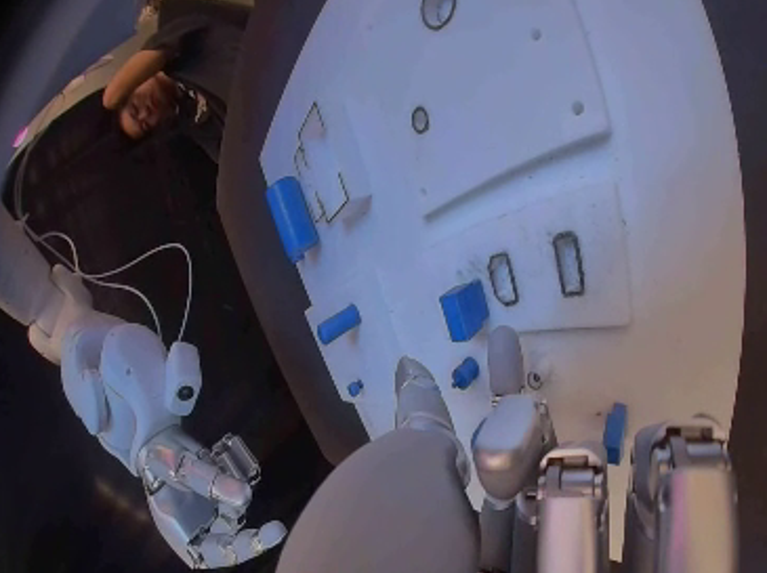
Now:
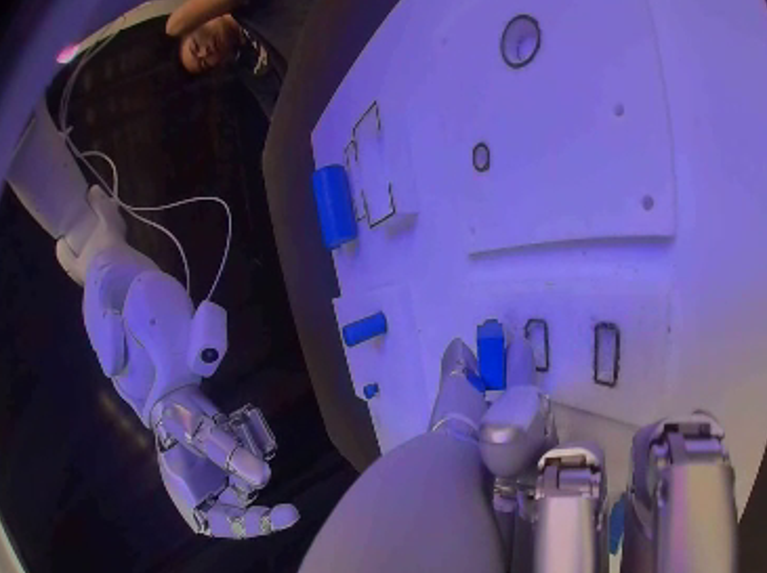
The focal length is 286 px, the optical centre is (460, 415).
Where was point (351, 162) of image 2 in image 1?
[302, 168]
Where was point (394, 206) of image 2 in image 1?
[346, 194]
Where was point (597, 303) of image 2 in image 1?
[551, 217]
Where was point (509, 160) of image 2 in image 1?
[446, 114]
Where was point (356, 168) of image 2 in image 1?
[307, 173]
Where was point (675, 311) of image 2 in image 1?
[627, 203]
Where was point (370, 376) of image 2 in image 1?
[352, 373]
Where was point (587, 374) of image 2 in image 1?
[555, 291]
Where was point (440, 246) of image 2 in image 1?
[396, 219]
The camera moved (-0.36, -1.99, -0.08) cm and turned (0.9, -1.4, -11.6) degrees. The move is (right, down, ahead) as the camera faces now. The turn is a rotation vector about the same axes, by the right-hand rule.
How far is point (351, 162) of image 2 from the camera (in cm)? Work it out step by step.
Match in image 1: (302, 168)
Lens distortion: too large to triangulate
Estimated depth ≈ 19.6 cm
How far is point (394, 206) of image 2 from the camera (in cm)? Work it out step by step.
Match in image 1: (346, 194)
Lens distortion: too large to triangulate
Estimated depth ≈ 16.7 cm
